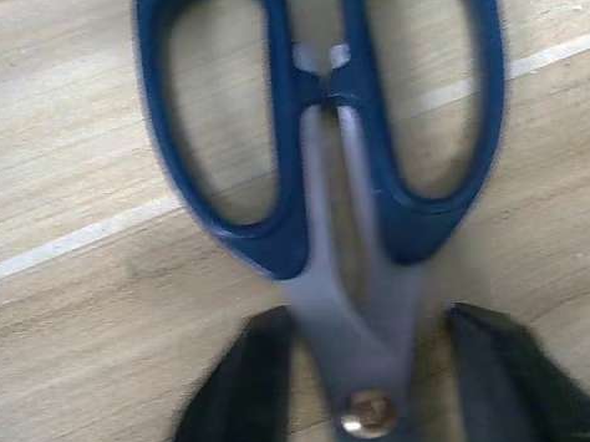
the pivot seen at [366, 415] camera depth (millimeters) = 99
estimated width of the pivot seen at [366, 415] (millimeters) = 11
